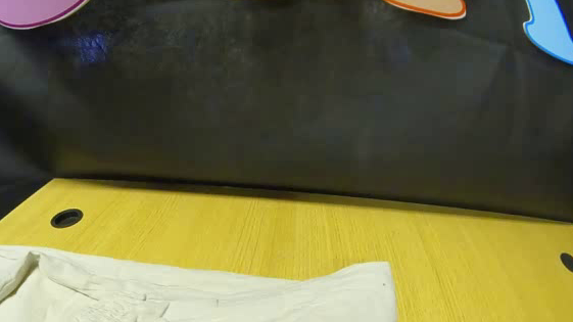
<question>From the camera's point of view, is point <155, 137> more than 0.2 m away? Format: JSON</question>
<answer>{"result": true}</answer>
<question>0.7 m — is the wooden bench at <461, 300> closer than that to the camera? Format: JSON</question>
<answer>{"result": true}</answer>
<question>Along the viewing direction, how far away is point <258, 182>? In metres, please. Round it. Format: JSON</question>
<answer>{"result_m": 0.51}</answer>
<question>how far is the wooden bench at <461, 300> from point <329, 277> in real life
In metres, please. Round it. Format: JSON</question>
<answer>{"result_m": 0.19}</answer>
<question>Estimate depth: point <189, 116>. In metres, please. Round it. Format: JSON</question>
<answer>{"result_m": 0.45}</answer>
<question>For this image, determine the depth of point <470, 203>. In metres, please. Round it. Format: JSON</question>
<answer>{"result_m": 0.50}</answer>
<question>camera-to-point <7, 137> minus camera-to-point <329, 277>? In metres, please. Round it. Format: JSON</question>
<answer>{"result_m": 0.10}</answer>
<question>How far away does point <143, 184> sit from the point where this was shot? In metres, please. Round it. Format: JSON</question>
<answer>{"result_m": 0.55}</answer>
